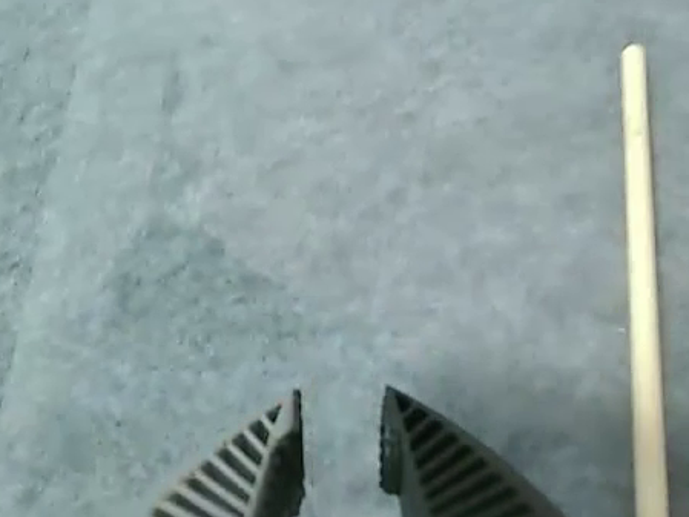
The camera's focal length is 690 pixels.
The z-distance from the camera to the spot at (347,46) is 22.5 cm.
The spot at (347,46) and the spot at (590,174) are 9.2 cm apart.
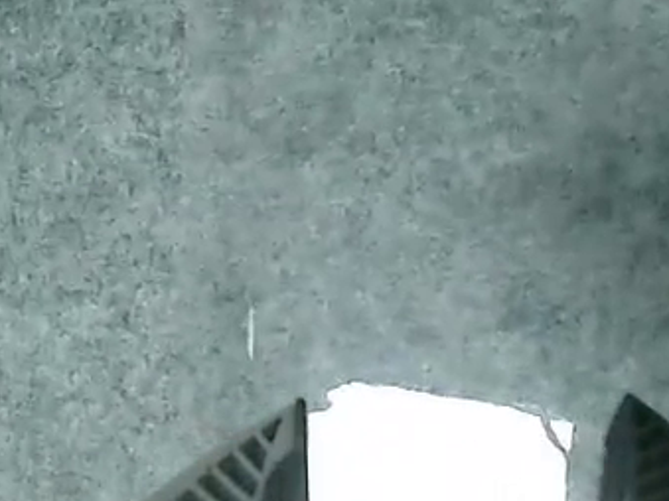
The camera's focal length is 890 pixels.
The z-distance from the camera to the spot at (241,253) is 20.1 cm.
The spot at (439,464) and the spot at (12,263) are 11.6 cm apart.
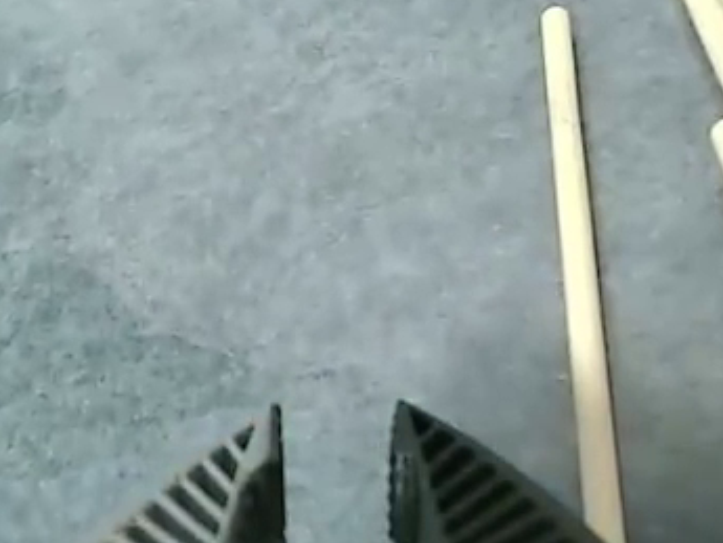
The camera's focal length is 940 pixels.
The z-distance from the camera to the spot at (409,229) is 18.5 cm.
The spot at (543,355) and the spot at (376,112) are 6.7 cm apart.
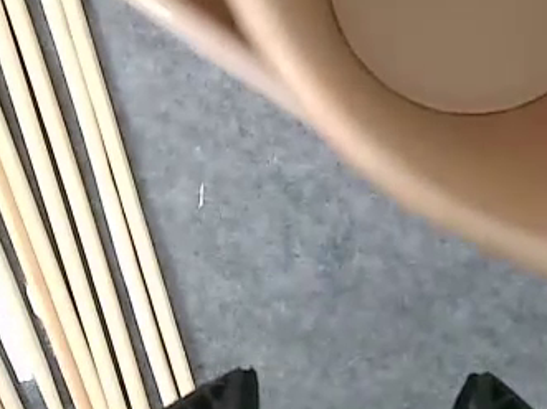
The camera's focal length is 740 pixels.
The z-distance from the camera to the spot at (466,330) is 25.3 cm.
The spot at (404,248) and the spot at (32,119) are 12.6 cm apart.
